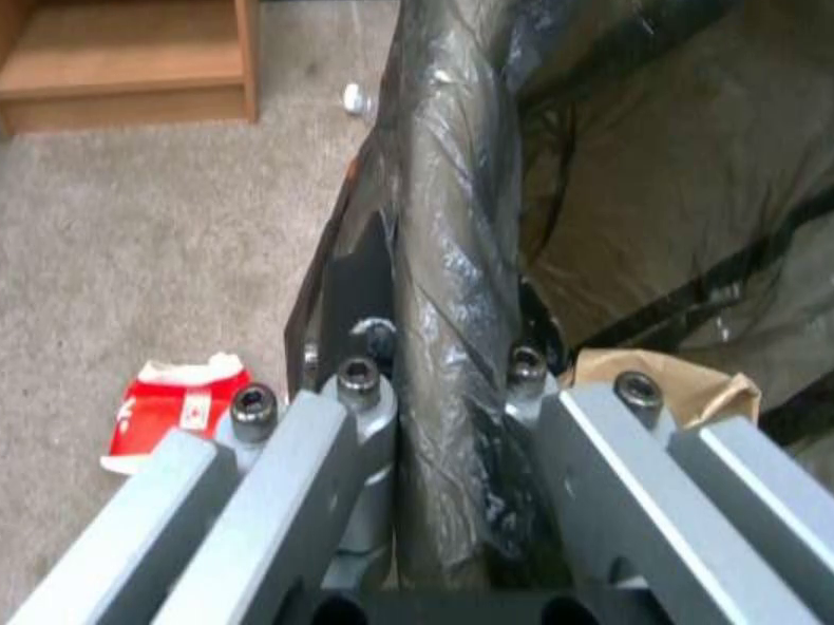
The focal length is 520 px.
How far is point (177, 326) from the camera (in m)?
0.588
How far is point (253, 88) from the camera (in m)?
0.764
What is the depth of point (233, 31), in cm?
81.8
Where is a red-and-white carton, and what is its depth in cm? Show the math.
Pixel: (169, 399)
Edges: (113, 429), (247, 369)
Span in pixels = sqrt((247 - 113)^2 + (429 - 369)^2) = 147 px
Physical span ≈ 13.6 cm
Depth = focal length * physical span / span in pixels = 520 * 13.6 / 147 = 48.1 cm
